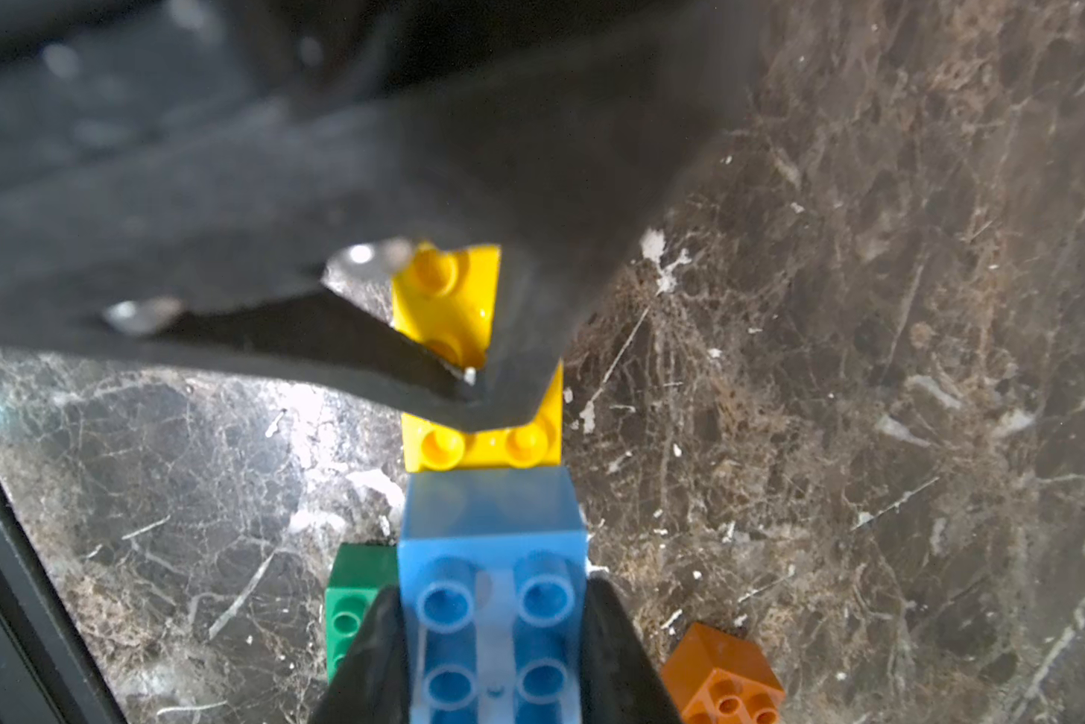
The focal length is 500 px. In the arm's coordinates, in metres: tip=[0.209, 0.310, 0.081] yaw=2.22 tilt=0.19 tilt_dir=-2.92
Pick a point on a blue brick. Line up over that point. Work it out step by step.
Blue brick: at (492, 546)
Going straight down, the gripper lands at: (496, 614)
Gap right in the image ≈ -0.001 m
Gap up in the image ≈ 0.017 m
Image right, in the arm's axes = (cos(yaw), sin(yaw)) = (cos(2.22), sin(2.22)) = (-0.605, 0.797)
Image up, in the arm's axes = (-sin(yaw), cos(yaw)) = (-0.797, -0.605)
Move = gap right × image right + gap up × image up = -0.001 × (-0.605, 0.797) + 0.017 × (-0.797, -0.605) = (-0.013, -0.011) m
Target = tip + move = (0.209, 0.310) + (-0.013, -0.011) = (0.196, 0.299) m
Length of the move = √((-0.013)² + (-0.011)²) = 0.017 m
Lined up before the move (within 0.02 m)? 0.017 < 0.02, so yes
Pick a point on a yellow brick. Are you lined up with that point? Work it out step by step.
Yellow brick: at (443, 292)
Going straight down, the gripper lands at: (496, 614)
Gap right in the image ≈ -0.009 m
Gap up in the image ≈ 0.054 m
Image right, in the arm's axes = (cos(yaw), sin(yaw)) = (cos(2.22), sin(2.22)) = (-0.605, 0.797)
Image up, in the arm's axes = (-sin(yaw), cos(yaw)) = (-0.797, -0.605)
Move = gap right × image right + gap up × image up = -0.009 × (-0.605, 0.797) + 0.054 × (-0.797, -0.605) = (-0.038, -0.040) m
Target = tip + move = (0.209, 0.310) + (-0.038, -0.040) = (0.171, 0.270) m
Length of the move = √((-0.038)² + (-0.040)²) = 0.055 m
Lined up (within 0.02 m)? 0.055 ≥ 0.02, so no
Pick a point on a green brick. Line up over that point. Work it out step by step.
Green brick: at (364, 568)
Going straight down, the gripper lands at: (496, 614)
Gap right in the image ≈ -0.038 m
Gap up in the image ≈ -0.044 m, after correcting for the viewing angle (in raw pixels, the point is above the landing spot)
Image right, in the arm's axes = (cos(yaw), sin(yaw)) = (cos(2.22), sin(2.22)) = (-0.605, 0.797)
Image up, in the arm's axes = (-sin(yaw), cos(yaw)) = (-0.797, -0.605)
Move = gap right × image right + gap up × image up = -0.038 × (-0.605, 0.797) + (-0.044) × (-0.797, -0.605) = (0.058, -0.004) m
Target = tip + move = (0.209, 0.310) + (0.058, -0.004) = (0.267, 0.306) m
Length of the move = √(0.058² + (-0.004)²) = 0.058 m
Lined up before the move (within 0.02 m)? 0.058 ≥ 0.02, so no
